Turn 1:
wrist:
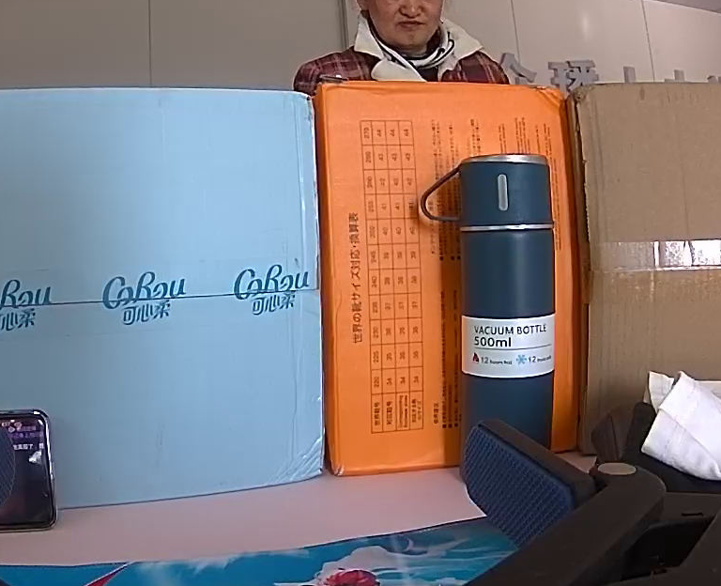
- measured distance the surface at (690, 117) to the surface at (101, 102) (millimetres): 431
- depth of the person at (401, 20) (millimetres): 1026
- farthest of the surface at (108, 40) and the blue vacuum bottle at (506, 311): surface at (108, 40)
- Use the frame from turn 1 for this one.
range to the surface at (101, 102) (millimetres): 418
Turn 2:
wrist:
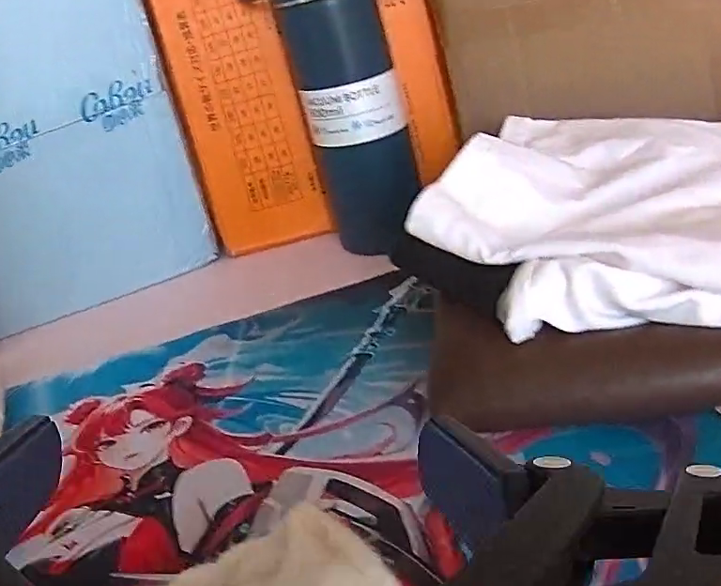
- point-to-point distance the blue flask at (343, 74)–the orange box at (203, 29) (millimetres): 120
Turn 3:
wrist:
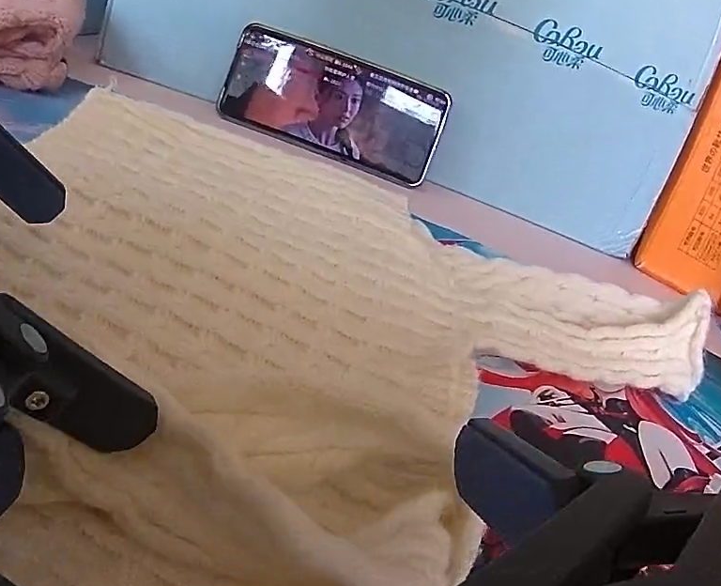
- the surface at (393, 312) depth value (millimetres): 297
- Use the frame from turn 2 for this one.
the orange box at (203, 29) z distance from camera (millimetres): 467
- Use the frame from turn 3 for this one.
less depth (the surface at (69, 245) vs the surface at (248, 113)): surface at (69, 245)
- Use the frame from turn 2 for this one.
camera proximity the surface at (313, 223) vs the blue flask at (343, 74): blue flask at (343, 74)
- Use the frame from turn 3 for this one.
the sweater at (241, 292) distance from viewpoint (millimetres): 262
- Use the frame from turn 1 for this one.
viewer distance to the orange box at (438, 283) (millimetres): 513
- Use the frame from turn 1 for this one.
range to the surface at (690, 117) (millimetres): 490
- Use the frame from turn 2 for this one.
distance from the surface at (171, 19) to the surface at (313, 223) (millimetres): 186
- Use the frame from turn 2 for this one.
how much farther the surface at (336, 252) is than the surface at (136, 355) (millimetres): 89
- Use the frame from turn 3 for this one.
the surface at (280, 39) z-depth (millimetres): 492
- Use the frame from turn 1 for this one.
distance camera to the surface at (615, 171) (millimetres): 499
